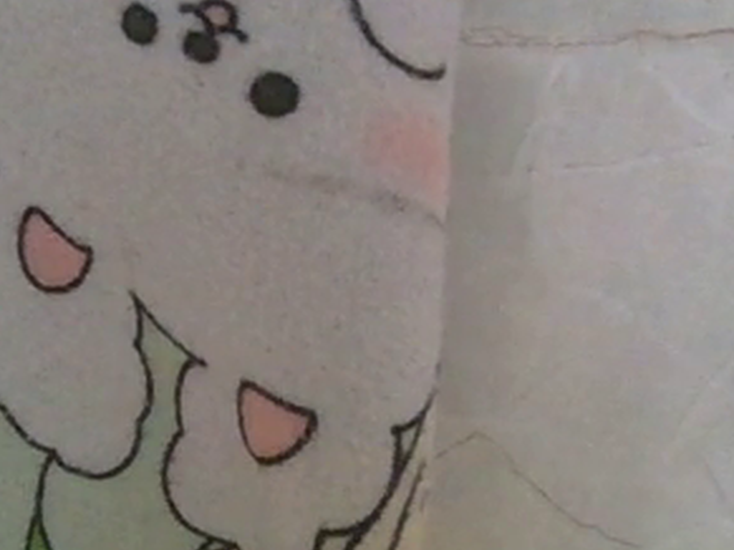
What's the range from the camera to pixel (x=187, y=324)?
about 8.9 centimetres
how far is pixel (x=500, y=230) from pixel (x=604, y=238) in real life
about 0.9 centimetres
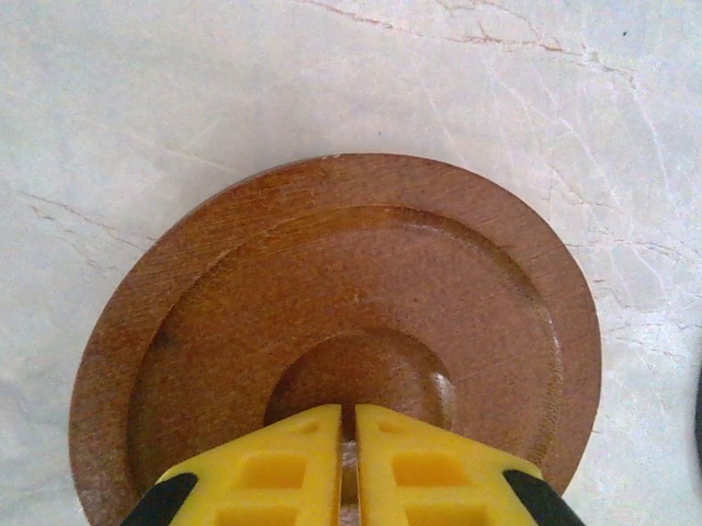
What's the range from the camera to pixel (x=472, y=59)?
about 8.5 centimetres
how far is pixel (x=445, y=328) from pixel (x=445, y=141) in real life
about 3.7 centimetres
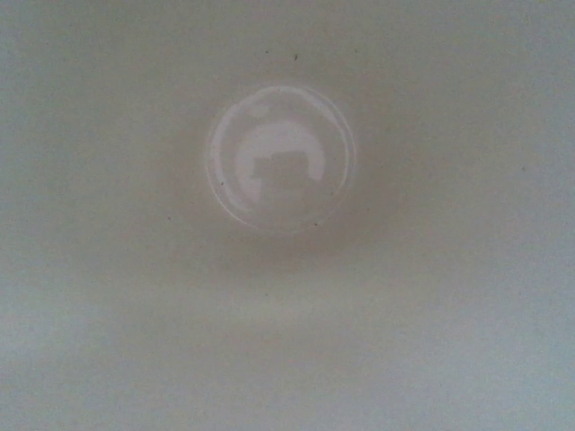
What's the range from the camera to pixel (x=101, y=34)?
about 8.0 centimetres
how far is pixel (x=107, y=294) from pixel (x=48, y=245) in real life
about 1.8 centimetres
